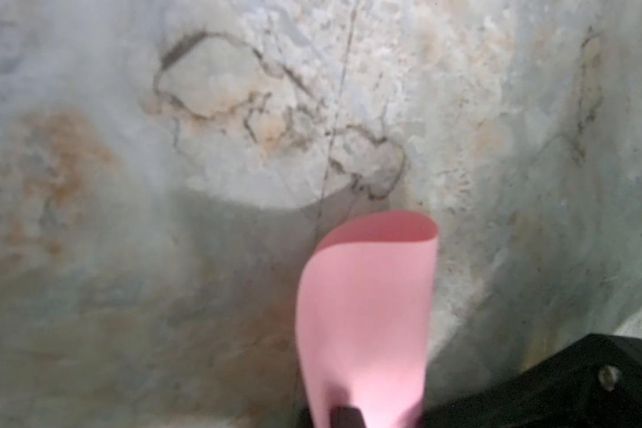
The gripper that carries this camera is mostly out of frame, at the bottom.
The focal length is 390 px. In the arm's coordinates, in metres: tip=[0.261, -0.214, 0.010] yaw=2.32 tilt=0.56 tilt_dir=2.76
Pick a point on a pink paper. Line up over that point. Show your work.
Pink paper: pixel (365, 290)
Going straight down, the gripper lands at: (321, 414)
Error right in the image ≈ 0.012 m
Error up in the image ≈ 0.030 m
Image right, in the arm's axes = (cos(yaw), sin(yaw)) = (cos(2.32), sin(2.32)) = (-0.681, 0.732)
Image up, in the arm's axes = (-sin(yaw), cos(yaw)) = (-0.732, -0.681)
Move = error right × image right + error up × image up = 0.012 × (-0.681, 0.732) + 0.030 × (-0.732, -0.681) = (-0.030, -0.012) m
Target = tip + move = (0.261, -0.214) + (-0.030, -0.012) = (0.231, -0.226) m
Length of the move = √((-0.030)² + (-0.012)²) = 0.032 m
Lined up already (within 0.02 m)? 0.032 ≥ 0.02, so no
